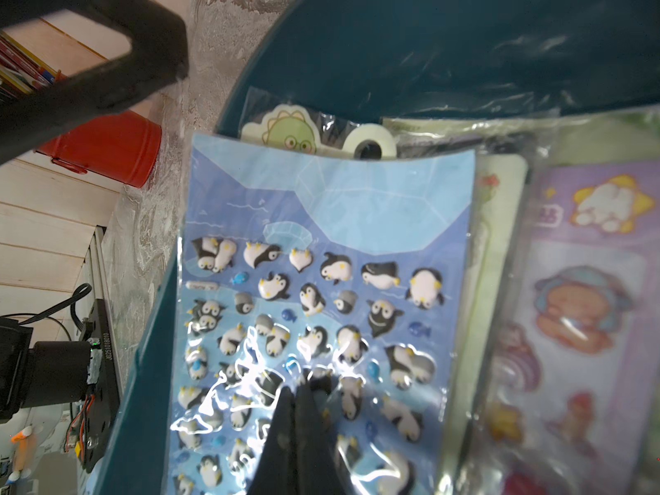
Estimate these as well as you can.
Could you estimate how far pixel (613, 167) is from the camera?
Answer: Approx. 3.0 inches
Depth ordering question: pixel (459, 328) in front of pixel (354, 260) relative to the camera? (yes/no)
Answer: Yes
how far away is pixel (53, 290) from the camera in this shot
Answer: Approx. 20.0 inches
From this vantage point, how far off is pixel (52, 291)?
Answer: Approx. 20.0 inches
